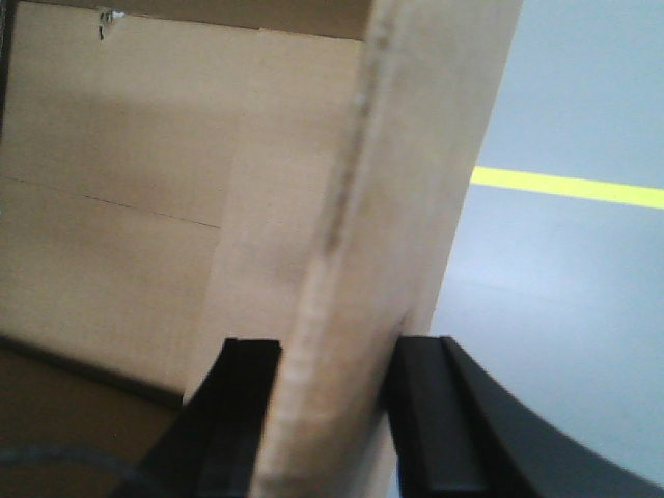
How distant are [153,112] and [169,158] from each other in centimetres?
3.7

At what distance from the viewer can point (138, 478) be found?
0.07 meters

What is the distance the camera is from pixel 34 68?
0.39 meters

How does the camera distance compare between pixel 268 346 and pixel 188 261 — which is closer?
pixel 268 346

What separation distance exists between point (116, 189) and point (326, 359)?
334 millimetres

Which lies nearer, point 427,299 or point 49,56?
point 427,299

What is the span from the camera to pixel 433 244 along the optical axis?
14.4 cm

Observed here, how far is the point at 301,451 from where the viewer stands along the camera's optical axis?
0.226ft

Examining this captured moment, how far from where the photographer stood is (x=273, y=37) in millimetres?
326

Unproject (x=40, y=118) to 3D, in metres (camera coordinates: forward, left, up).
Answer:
(0.385, 0.215, 0.084)

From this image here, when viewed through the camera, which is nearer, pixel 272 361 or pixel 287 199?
pixel 272 361

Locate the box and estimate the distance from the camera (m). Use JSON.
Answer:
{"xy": [415, 156], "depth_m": 0.088}

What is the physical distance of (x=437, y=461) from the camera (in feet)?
0.24

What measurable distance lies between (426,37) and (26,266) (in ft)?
1.30

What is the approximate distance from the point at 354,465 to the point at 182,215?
275 millimetres

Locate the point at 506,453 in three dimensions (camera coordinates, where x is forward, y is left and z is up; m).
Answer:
(0.068, -0.023, -0.029)

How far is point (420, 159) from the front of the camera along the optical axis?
0.306 feet

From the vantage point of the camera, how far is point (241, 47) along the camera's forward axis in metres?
0.34
